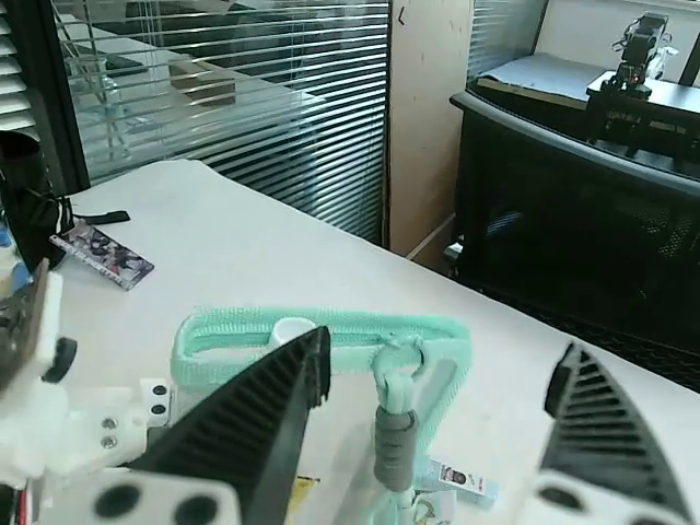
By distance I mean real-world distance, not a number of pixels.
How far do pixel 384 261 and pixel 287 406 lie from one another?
0.55m

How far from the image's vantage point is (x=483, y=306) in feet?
1.94

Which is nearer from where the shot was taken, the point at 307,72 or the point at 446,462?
the point at 446,462

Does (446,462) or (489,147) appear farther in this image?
(489,147)

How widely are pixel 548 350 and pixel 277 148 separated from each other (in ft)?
2.42

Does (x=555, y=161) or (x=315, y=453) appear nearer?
(x=315, y=453)

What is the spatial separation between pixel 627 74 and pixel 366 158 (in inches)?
25.29

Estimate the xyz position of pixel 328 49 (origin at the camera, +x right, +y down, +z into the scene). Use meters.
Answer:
(-0.067, -0.460, 1.066)

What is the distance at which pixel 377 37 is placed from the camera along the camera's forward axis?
116.1 centimetres

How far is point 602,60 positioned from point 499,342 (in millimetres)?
1656

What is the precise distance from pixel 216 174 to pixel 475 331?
1.598 feet

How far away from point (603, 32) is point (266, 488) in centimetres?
206.9

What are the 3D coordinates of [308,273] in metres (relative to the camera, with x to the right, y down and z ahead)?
(-0.063, 0.014, 0.611)

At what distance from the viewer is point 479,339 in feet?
1.79

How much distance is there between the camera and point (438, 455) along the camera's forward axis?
0.42m

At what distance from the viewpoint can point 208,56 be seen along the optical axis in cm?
86.3

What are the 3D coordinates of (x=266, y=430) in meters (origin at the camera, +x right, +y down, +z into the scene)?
(-0.018, 0.032, 0.094)

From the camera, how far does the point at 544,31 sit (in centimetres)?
185.7

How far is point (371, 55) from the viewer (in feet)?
3.84

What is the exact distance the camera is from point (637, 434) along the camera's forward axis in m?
0.09

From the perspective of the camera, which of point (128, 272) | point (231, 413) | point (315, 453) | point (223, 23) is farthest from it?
point (223, 23)

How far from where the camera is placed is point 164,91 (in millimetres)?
826

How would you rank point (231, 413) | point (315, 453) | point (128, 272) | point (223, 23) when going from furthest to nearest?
1. point (223, 23)
2. point (128, 272)
3. point (315, 453)
4. point (231, 413)
